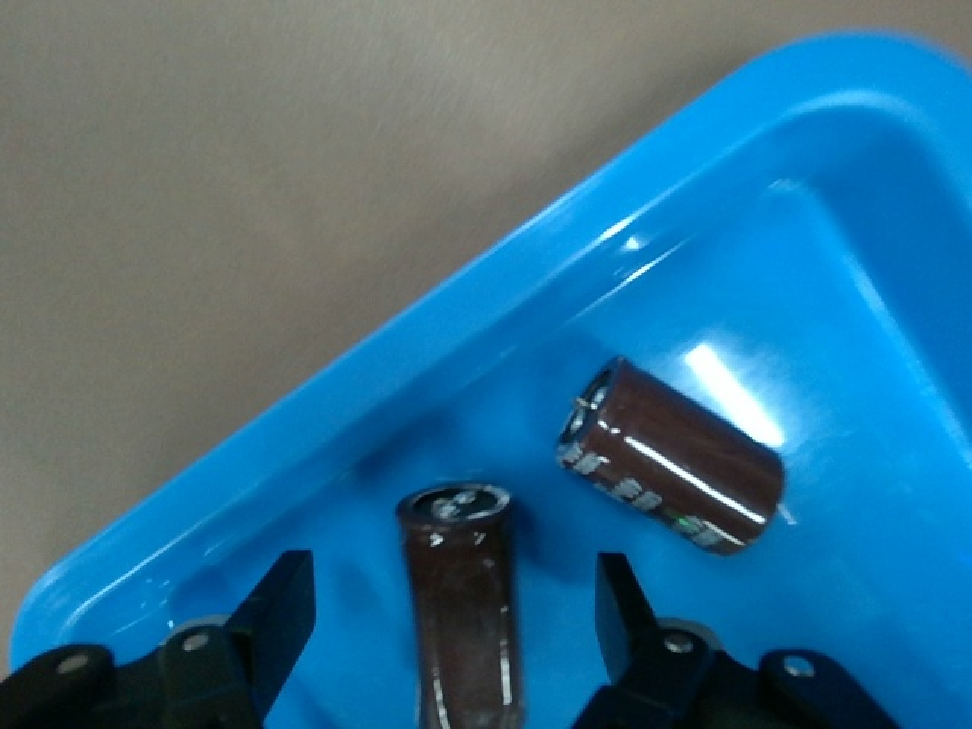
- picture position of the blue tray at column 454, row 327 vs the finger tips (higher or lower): higher
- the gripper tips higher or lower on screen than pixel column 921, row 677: higher
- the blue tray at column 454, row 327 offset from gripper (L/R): 0.3 cm right
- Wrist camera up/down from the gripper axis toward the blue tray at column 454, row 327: up
